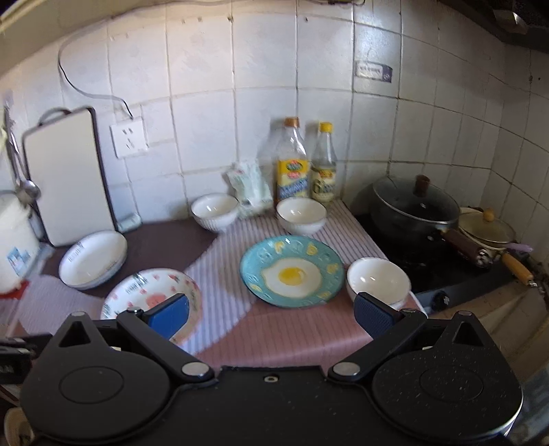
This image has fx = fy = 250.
**What's the z-distance of the surface at <144, 175> from the camera? Round it.**
about 24 inches

**i need the depth for the surface at <322, 235>
Round it.**
about 24 inches

**At which pixel can you see the blue fried-egg plate, and how far away, in inches?**
<292, 270>, 20 inches

**Estimate the distance between the camera and the lidded black pan. Round it.**
about 21 inches

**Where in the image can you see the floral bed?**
not in this picture

